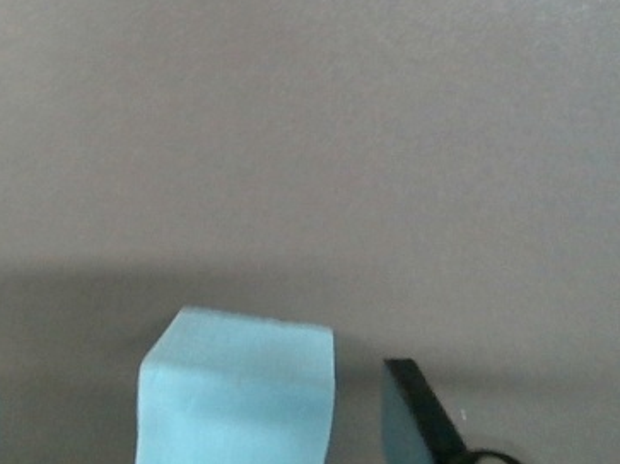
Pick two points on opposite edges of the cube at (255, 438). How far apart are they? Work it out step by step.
Actual size ≈ 5.6 cm
Edge pixels: (137, 430), (328, 443)
Apparent size = √((328 - 137)² + (443 - 430)²) = 191 px
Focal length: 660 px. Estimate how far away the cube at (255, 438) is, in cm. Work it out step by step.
Depth = focal length × actual size / apparent size = 660 × 5.6 / 191 = 19.4 cm
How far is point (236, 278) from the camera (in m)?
0.26
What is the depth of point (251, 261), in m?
0.25
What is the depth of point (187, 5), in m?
0.25
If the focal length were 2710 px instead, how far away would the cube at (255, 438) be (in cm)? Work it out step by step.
Depth = focal length × actual size / apparent size = 2710 × 5.6 / 191 = 79.5 cm
